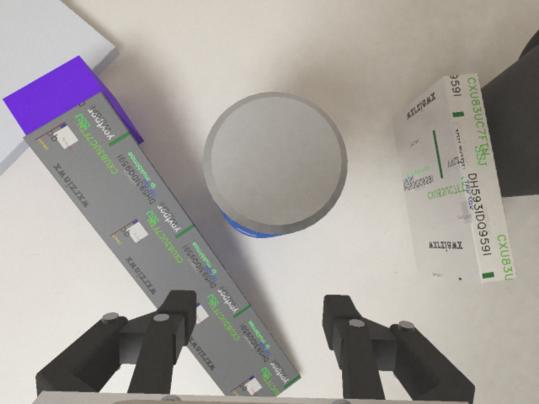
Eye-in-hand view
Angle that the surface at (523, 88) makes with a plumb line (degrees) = 2
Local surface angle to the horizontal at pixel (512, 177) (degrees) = 86
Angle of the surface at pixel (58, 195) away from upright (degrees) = 90
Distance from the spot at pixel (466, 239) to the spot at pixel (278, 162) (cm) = 13.1
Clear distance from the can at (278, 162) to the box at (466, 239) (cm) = 7.8
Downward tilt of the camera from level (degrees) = 82
